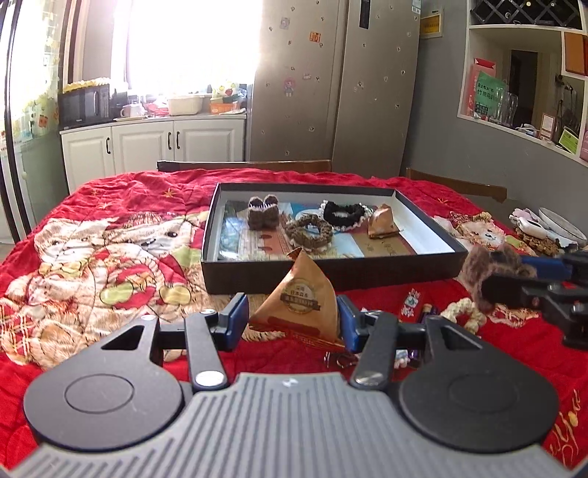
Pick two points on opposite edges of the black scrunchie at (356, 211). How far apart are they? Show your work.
Actual span ≈ 5.5 cm
Opposite edges: (323, 213), (361, 216)
Span in pixels = sqrt((361 - 323)^2 + (216 - 213)^2) = 38 px
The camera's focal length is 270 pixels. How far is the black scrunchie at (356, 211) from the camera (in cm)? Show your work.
Distance from the camera = focal length * actual span / span in pixels = 270 * 5.5 / 38 = 39.1 cm
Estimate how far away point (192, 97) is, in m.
1.526
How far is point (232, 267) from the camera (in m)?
0.246
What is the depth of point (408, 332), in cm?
9.1
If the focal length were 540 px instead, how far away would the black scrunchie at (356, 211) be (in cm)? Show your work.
Distance from the camera = focal length * actual span / span in pixels = 540 * 5.5 / 38 = 78.2 cm
